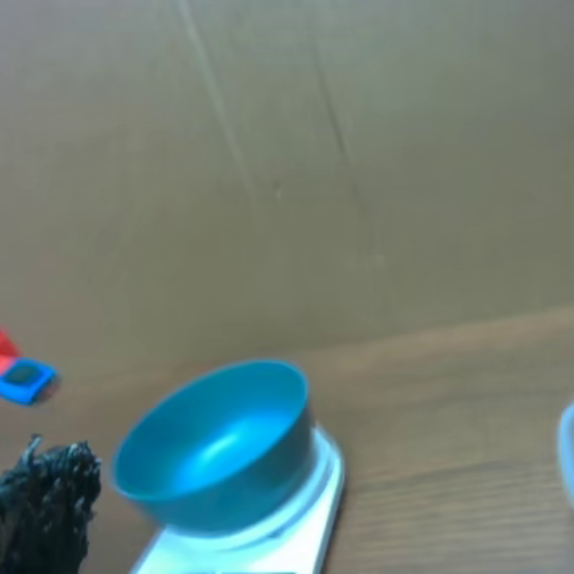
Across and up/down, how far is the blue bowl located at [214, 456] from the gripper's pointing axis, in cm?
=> left by 13.2 cm / down by 27.7 cm
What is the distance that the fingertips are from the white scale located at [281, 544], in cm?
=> 33.8 cm
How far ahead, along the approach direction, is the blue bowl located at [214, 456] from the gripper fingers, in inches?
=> 11.9 in
